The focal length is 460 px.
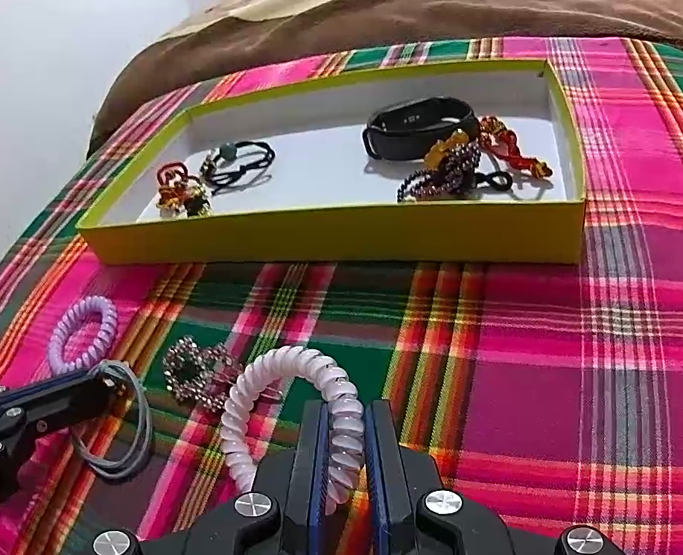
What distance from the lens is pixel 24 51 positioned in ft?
3.827

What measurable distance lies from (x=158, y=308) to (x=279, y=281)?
0.070 m

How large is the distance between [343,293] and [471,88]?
0.172 metres

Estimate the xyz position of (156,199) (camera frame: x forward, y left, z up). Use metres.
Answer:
(0.317, 0.136, 0.059)

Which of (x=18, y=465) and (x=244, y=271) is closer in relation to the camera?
(x=18, y=465)

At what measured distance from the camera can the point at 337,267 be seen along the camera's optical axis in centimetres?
21.2

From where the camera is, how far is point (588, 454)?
0.123 m

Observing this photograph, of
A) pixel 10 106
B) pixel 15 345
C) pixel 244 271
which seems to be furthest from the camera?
pixel 10 106

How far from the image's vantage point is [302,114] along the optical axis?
0.324 meters

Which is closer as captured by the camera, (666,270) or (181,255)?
(666,270)

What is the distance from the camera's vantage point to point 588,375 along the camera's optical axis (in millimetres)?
142

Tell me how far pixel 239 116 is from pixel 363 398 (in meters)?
0.262

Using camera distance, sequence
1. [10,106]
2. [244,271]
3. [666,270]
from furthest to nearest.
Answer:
[10,106], [244,271], [666,270]

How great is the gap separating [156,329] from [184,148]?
0.191 m

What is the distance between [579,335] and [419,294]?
67mm

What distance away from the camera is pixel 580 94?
0.270 meters

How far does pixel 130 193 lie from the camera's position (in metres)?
0.300

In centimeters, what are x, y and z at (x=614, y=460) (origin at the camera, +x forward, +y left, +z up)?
(11.9, -8.7, -5.7)

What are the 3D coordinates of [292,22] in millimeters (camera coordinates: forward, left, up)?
(757, 91, 475)

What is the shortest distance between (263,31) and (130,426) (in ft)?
2.669

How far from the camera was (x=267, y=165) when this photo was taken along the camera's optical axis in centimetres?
29.3

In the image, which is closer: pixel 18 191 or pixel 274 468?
pixel 274 468

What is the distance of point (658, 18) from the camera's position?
511 mm
